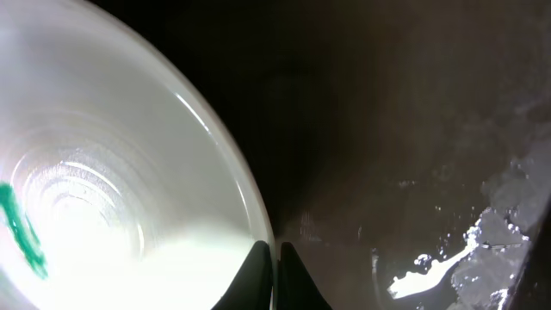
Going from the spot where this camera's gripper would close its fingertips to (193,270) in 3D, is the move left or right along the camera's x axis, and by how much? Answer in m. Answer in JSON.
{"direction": "left", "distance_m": 0.034}

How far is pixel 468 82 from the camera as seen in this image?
8.0 centimetres

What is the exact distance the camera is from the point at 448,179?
89mm

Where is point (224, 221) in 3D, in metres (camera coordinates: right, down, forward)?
(-0.019, 0.026, 0.108)

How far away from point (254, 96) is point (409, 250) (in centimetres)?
7.7

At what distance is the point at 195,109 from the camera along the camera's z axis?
0.097m

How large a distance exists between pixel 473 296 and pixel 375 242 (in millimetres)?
39

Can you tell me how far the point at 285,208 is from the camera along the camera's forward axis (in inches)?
4.10

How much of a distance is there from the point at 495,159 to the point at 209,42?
0.098m

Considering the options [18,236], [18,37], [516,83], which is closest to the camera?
[516,83]

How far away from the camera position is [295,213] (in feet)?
0.341

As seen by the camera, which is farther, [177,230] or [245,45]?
[177,230]

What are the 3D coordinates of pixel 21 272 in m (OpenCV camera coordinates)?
(-0.130, 0.061, 0.143)

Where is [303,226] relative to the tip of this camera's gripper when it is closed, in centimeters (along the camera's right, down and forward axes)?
(1.2, -0.8, 1.0)

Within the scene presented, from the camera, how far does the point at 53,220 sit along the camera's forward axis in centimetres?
12.7

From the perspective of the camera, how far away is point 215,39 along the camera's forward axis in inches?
3.63

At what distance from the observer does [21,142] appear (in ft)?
0.386

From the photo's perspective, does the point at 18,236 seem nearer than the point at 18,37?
No

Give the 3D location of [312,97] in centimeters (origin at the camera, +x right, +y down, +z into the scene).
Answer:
(1.3, -1.8, 9.1)

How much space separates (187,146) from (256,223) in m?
0.038

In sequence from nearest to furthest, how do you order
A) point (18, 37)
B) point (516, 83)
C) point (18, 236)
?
point (516, 83), point (18, 37), point (18, 236)

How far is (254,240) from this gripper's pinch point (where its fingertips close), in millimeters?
15

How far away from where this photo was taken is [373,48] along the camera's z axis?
0.273 feet

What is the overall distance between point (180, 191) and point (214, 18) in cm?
6.4

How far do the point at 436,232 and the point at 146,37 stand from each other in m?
0.120

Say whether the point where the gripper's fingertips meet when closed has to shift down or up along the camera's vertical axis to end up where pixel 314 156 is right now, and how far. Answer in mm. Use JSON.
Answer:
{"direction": "up", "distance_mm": 34}

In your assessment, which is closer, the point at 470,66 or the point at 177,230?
the point at 470,66
